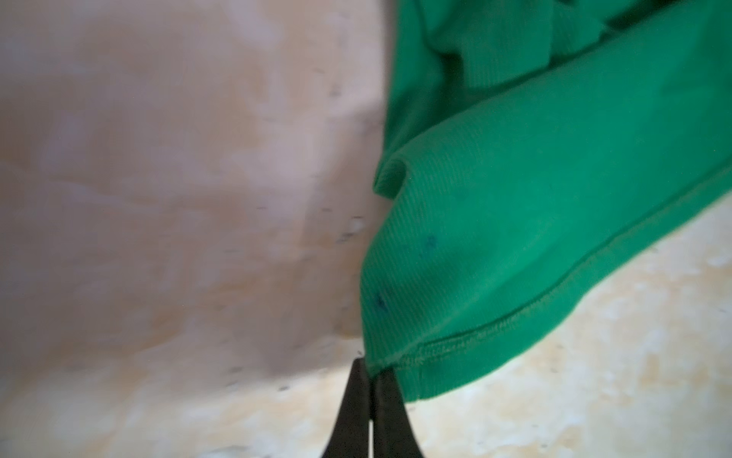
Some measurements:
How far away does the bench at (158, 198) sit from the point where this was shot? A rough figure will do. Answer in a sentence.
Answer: In this image, the depth of the bench at (158, 198) is roughly 11 cm.
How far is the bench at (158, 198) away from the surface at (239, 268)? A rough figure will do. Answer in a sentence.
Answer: The straight-line distance between the bench at (158, 198) and the surface at (239, 268) is 4 cm.
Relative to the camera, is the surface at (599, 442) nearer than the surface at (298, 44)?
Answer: no
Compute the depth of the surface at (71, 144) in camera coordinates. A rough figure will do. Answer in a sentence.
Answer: The range from the camera to the surface at (71, 144) is 10 cm.
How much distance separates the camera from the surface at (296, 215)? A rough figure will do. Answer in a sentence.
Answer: Along the camera's viewing axis, the surface at (296, 215) is 12 cm out.
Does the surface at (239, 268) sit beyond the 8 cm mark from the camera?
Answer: yes
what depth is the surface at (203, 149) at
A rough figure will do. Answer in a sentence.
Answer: Measured from the camera, the surface at (203, 149) is 11 cm away.
